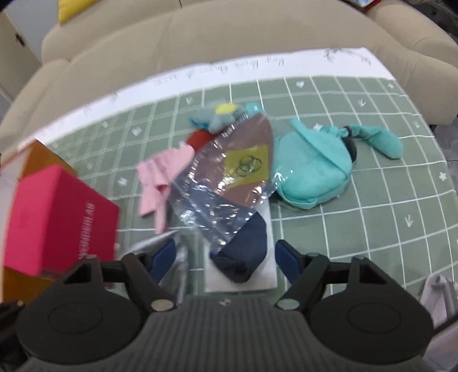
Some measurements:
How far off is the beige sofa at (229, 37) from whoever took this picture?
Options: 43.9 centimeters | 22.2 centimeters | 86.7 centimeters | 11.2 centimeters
43.9 centimeters
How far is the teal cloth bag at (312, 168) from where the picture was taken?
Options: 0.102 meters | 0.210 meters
0.210 meters
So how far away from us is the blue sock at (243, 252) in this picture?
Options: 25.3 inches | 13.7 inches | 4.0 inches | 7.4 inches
7.4 inches
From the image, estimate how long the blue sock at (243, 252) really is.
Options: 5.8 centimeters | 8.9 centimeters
5.8 centimeters
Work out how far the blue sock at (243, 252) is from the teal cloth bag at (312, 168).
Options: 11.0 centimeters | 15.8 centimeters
11.0 centimeters
